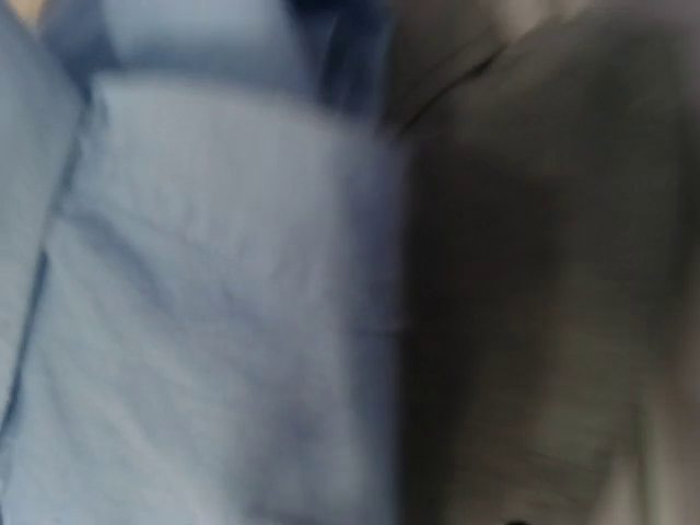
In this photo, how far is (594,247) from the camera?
0.448 ft

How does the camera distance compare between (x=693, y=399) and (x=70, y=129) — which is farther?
(x=693, y=399)

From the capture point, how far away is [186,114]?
98mm

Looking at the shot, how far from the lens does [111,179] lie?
10.7 cm

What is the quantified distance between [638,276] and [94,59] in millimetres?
139

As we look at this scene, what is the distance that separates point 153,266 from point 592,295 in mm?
106

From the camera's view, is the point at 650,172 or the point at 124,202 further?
the point at 650,172

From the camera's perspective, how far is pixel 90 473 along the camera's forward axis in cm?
12.8

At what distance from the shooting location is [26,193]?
108mm

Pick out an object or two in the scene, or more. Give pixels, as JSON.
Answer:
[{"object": "grey shirt", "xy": [536, 284]}]

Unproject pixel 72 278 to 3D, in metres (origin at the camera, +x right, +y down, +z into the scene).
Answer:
(-0.059, 0.003, 0.113)

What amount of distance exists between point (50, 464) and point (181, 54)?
10.9cm

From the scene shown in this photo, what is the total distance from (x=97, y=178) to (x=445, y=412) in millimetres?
104

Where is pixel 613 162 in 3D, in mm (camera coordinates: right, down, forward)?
(70, -26, 135)

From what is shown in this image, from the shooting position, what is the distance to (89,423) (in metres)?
0.124

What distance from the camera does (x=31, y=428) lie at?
0.132m

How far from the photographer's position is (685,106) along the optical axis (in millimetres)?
128
